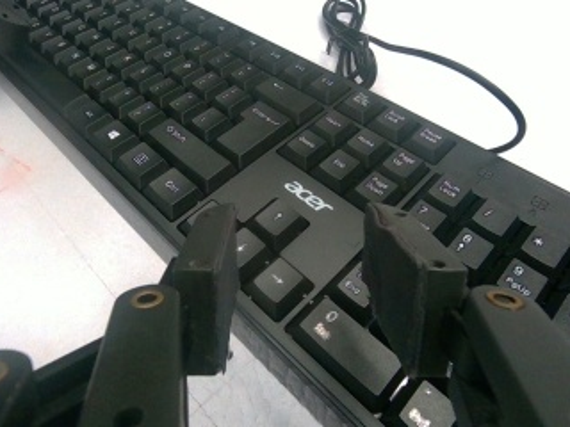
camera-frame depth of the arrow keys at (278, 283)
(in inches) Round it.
The camera is 5 in from the arrow keys at (278, 283).

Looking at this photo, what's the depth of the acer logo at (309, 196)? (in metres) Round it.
I'd estimate 0.16 m.

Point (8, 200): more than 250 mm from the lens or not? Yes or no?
no

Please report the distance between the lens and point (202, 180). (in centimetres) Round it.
About 16 cm.

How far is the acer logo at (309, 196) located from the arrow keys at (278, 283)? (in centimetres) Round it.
The distance is about 4 cm.

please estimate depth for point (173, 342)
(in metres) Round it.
0.06 m.

